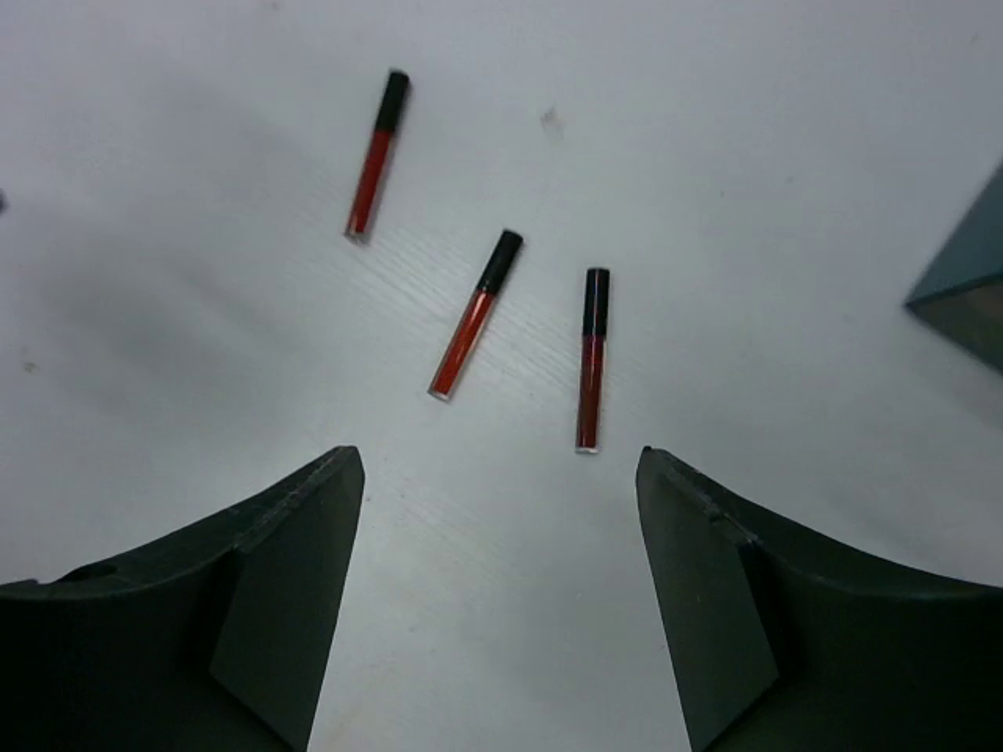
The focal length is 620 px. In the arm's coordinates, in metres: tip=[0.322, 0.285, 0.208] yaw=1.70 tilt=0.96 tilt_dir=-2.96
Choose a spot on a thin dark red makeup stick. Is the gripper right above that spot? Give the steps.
Thin dark red makeup stick: at (475, 317)
Going straight down, the gripper lands at: (530, 445)
Offset right in the picture ≈ -0.030 m
Offset up in the picture ≈ 0.071 m
Picture right, in the arm's axes = (cos(yaw), sin(yaw)) = (cos(1.70), sin(1.70)) = (-0.129, 0.992)
Picture up, in the arm's axes = (-sin(yaw), cos(yaw)) = (-0.992, -0.129)
Move = offset right · picture right + offset up · picture up = -0.030 · (-0.129, 0.992) + 0.071 · (-0.992, -0.129) = (-0.067, -0.039) m
New position = tip + move = (0.322, 0.285) + (-0.067, -0.039) = (0.255, 0.246) m
Length of the move = √((-0.067)² + (-0.039)²) = 0.078 m
Lined up (within 0.02 m)? 0.078 ≥ 0.02, so no
